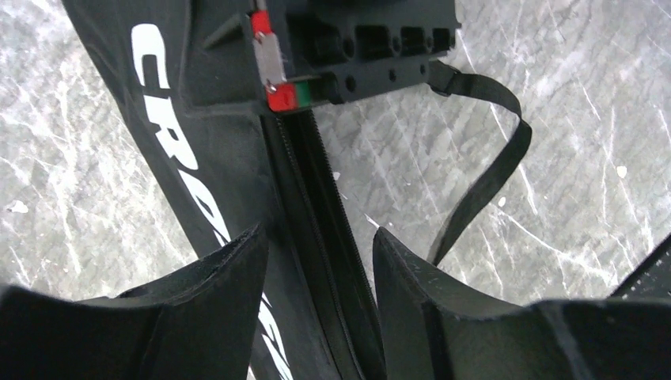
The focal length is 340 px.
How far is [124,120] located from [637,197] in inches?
17.14

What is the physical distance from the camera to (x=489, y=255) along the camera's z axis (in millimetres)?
294

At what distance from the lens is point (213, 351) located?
80mm

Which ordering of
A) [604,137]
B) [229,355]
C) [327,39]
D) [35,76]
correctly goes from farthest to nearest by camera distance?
[604,137] > [35,76] > [229,355] > [327,39]

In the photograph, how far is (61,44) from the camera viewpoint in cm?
26.3

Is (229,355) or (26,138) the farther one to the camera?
(26,138)

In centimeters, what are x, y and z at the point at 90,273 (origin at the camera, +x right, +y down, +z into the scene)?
(-20.5, 6.8, 28.4)

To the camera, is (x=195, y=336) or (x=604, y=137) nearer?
(x=195, y=336)

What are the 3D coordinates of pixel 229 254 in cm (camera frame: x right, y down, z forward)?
(-3.2, 1.9, 10.4)

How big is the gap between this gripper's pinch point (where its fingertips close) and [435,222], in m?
0.168

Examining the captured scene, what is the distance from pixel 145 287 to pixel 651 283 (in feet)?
1.311

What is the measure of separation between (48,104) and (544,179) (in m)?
0.410

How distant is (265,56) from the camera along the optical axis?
0.068 m

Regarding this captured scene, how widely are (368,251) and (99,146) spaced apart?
0.773ft

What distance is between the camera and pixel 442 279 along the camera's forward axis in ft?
0.294

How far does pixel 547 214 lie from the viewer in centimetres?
29.2

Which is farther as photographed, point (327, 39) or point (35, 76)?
point (35, 76)

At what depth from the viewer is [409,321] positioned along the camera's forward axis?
76 millimetres

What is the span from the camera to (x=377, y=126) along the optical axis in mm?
279

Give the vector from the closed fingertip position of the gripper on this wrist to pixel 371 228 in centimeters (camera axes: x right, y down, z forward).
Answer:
(3.7, 1.3, 13.9)

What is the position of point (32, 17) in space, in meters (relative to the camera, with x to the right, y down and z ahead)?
(-0.232, -0.134, 0.260)

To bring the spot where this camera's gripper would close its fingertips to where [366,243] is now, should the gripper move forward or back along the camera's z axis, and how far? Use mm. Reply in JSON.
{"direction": "forward", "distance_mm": 140}

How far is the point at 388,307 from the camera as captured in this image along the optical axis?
0.100m

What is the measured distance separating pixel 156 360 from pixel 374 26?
0.261 feet

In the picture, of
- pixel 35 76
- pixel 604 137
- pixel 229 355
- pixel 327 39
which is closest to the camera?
pixel 327 39

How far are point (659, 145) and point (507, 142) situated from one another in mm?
133

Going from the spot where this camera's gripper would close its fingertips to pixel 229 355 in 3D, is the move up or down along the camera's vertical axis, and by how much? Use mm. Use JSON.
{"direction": "down", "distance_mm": 27}
